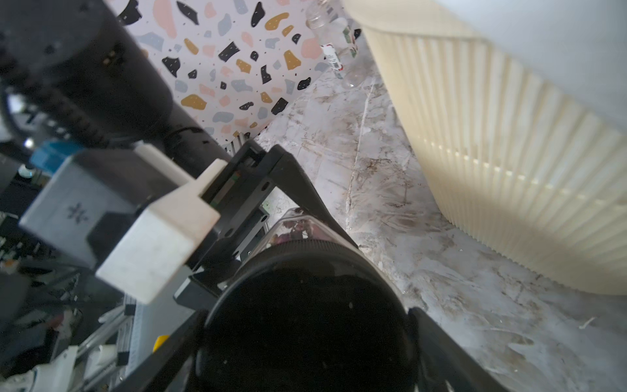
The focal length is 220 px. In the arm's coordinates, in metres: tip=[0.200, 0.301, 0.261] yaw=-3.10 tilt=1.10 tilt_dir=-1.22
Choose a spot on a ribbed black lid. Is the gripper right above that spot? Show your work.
Ribbed black lid: pixel (304, 322)
Spot straight below the gripper: (310, 319)
Error right in the image: about 0.008 m (measured parallel to the ground, though from here the point appears left of the landing spot)
Error up in the image: about -0.002 m
Image right, in the arm's axes = (cos(yaw), sin(yaw)) = (cos(-3.10), sin(-3.10)) = (-0.999, -0.042)
Image up, in the arm's axes = (-sin(yaw), cos(yaw)) = (0.042, -0.999)
Move = error right * image right + error up * image up = 0.008 * (-0.999, -0.042) + (-0.002) * (0.042, -0.999) = (-0.008, 0.002) m
New position = tip + move = (0.200, 0.301) + (-0.008, 0.002) = (0.192, 0.303) m
Length of the move = sqrt((-0.008)^2 + 0.002^2) = 0.008 m
Lined up (within 0.02 m)? 0.008 < 0.02, so yes
